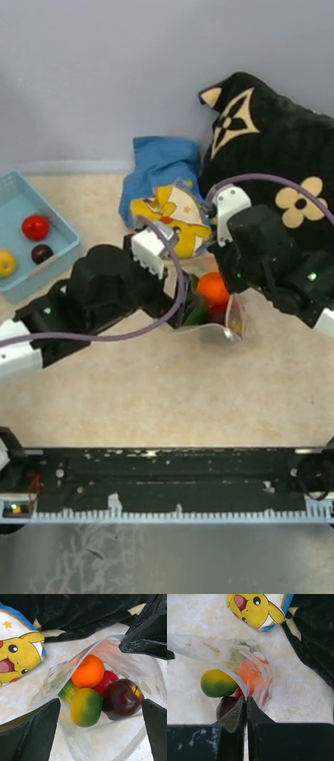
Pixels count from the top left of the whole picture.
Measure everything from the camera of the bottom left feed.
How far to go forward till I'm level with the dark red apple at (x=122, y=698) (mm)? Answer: 63mm
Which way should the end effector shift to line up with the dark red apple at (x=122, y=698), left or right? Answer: right
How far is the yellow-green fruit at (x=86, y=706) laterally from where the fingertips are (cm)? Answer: 2.7cm to the left
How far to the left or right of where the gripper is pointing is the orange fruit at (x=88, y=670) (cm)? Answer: 2.5cm to the left
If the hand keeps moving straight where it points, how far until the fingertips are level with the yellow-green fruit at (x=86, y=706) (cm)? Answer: 5.5cm
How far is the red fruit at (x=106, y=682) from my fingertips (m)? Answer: 0.154m
